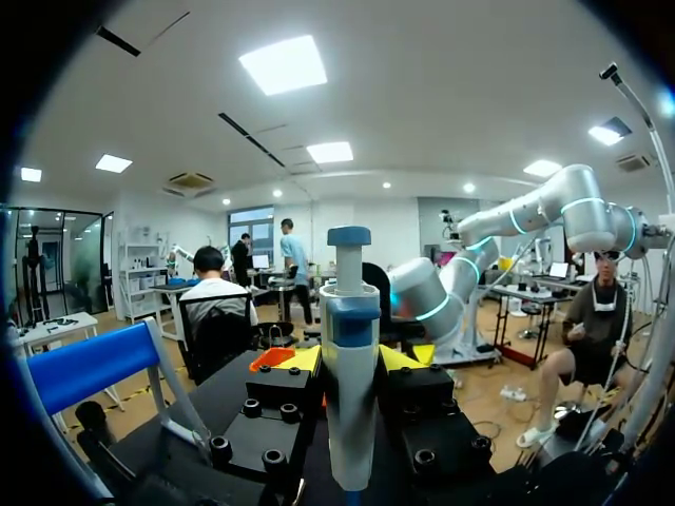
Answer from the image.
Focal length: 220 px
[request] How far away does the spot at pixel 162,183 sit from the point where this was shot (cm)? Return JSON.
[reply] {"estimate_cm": 292.5}
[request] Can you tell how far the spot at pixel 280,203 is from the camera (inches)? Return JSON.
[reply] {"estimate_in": 218.9}
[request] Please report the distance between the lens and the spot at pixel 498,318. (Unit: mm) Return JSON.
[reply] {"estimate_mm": 2024}
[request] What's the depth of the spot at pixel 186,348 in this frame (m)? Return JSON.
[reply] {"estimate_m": 0.974}
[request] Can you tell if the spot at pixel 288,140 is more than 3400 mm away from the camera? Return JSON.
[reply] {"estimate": false}
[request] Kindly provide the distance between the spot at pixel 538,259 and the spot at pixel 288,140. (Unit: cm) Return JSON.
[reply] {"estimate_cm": 514.7}
